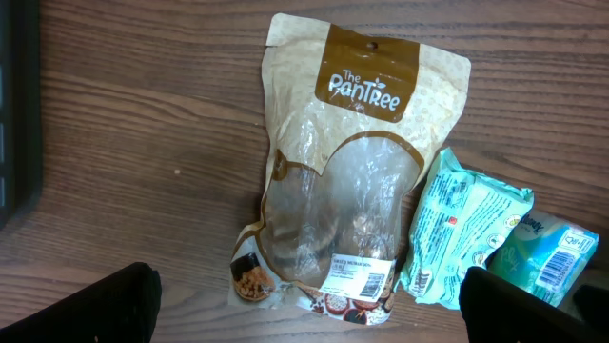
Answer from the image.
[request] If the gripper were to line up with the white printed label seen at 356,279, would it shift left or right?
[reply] right
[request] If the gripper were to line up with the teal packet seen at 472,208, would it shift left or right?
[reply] right
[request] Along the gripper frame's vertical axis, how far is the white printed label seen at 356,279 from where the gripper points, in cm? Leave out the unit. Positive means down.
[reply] 10.0
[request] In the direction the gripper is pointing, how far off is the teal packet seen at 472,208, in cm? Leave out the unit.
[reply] 12.1
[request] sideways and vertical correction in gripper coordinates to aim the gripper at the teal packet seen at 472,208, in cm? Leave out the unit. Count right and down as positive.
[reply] (12.3, 5.1)
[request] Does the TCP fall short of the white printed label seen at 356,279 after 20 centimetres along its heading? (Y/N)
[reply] N
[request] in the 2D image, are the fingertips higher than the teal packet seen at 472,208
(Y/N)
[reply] N
